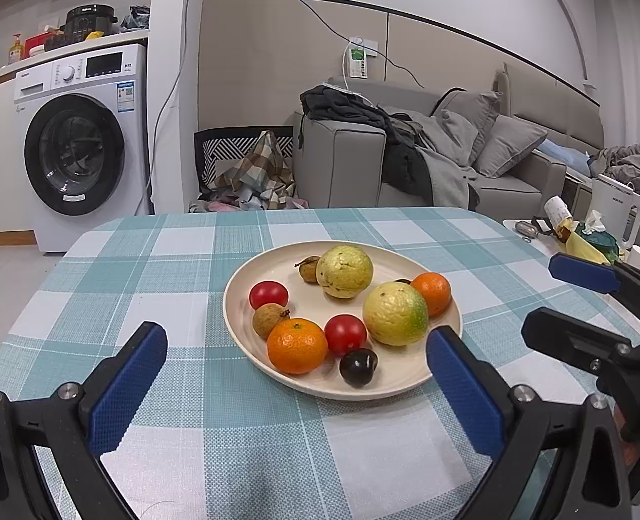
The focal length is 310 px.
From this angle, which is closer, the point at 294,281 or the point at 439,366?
the point at 439,366

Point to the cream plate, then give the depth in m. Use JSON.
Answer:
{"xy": [248, 352], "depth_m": 0.186}

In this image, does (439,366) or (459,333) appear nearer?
(439,366)

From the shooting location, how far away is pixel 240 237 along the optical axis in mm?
384

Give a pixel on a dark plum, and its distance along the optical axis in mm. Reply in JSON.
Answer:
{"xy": [359, 366], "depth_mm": 191}

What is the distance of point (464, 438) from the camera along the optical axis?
0.538ft

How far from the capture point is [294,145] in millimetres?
1489

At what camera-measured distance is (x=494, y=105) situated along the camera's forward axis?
1145 mm

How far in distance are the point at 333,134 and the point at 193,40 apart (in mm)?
829

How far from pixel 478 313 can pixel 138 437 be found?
1.008 feet

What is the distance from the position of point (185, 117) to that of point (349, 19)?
101.9 centimetres

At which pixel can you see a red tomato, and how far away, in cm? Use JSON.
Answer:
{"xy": [268, 295], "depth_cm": 24.5}

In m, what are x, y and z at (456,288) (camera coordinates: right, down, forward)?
(0.151, 0.033, 0.319)

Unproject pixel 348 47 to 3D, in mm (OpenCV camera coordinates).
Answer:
(170, -1102, 1347)

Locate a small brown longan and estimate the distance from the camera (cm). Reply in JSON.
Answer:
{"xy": [270, 319], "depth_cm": 21.7}

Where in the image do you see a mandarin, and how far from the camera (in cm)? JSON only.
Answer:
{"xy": [297, 346], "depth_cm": 19.0}

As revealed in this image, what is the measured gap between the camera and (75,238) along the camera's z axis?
39.18 inches

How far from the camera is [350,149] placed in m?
0.924

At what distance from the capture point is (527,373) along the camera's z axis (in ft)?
0.690

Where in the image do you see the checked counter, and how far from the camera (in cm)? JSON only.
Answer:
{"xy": [181, 273], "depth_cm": 30.1}

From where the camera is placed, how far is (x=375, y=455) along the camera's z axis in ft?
0.517

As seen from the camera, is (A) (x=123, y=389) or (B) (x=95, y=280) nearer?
(A) (x=123, y=389)

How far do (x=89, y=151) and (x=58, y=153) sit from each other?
0.157m
